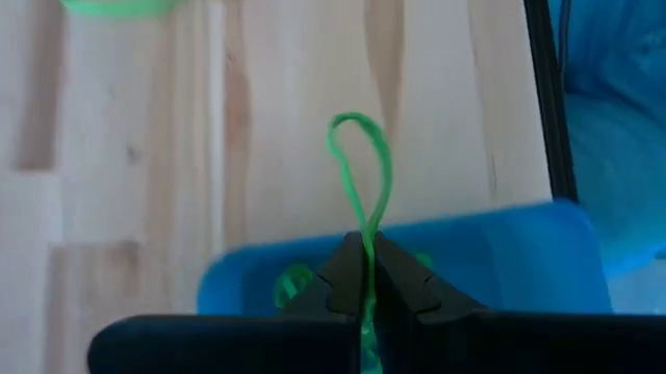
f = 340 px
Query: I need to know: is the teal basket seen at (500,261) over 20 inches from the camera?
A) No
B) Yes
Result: A)
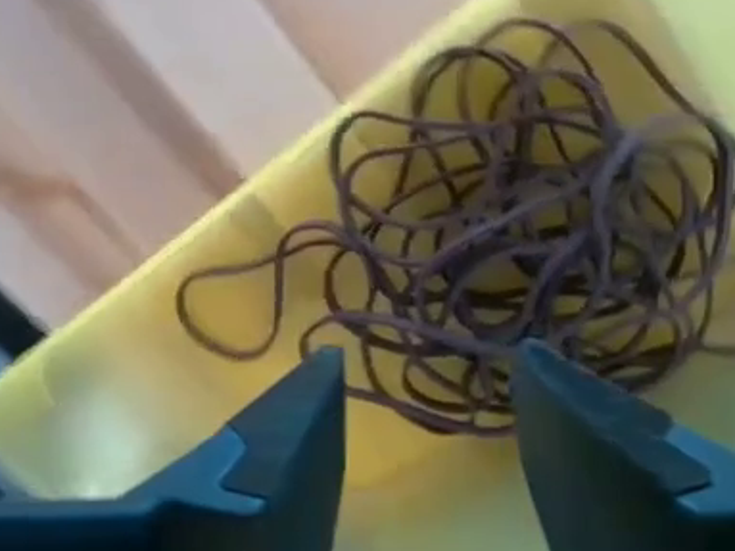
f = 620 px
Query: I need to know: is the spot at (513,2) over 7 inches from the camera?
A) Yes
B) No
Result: B)
